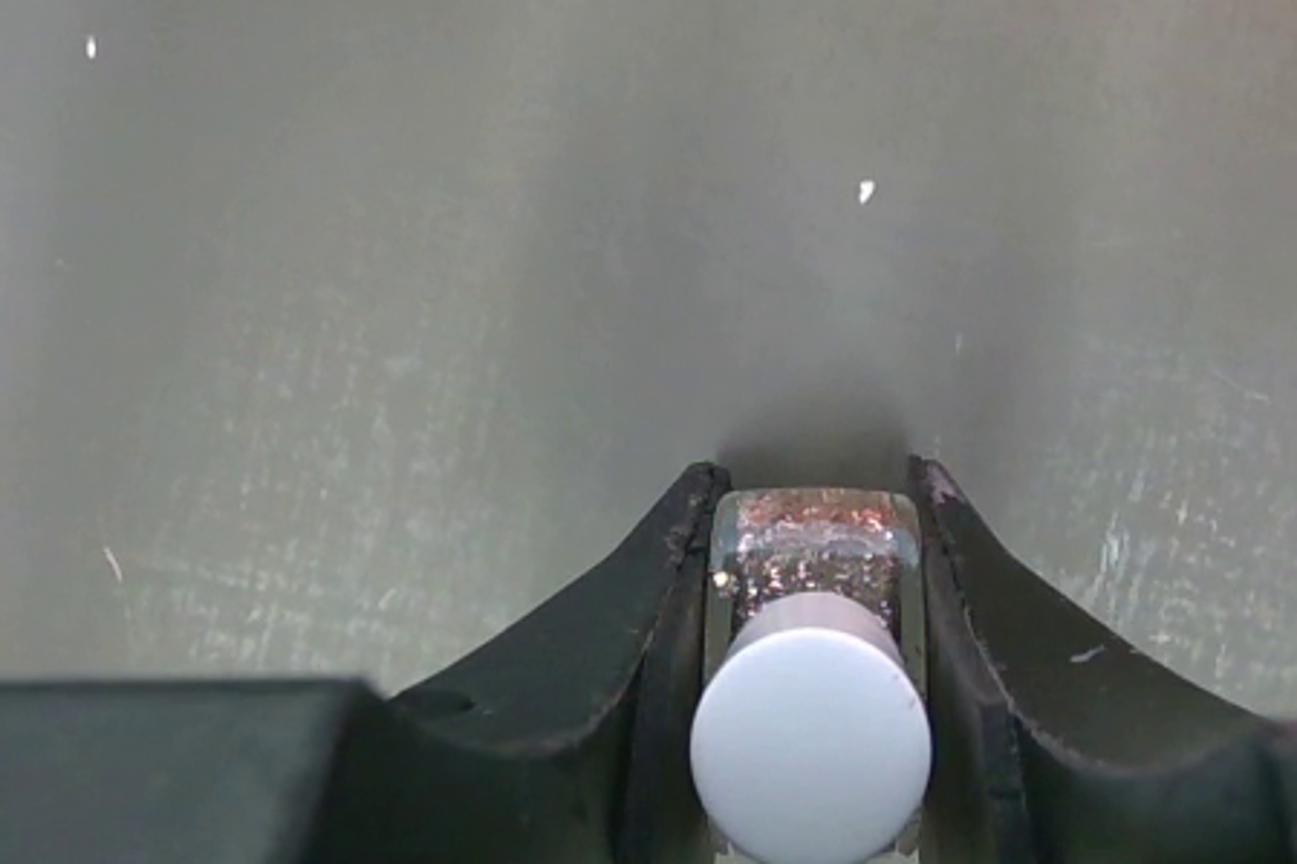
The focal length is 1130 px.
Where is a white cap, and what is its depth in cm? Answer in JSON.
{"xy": [810, 732], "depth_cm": 8.6}
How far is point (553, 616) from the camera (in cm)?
9.5
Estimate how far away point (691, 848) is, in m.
0.103
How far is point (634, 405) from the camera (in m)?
0.151
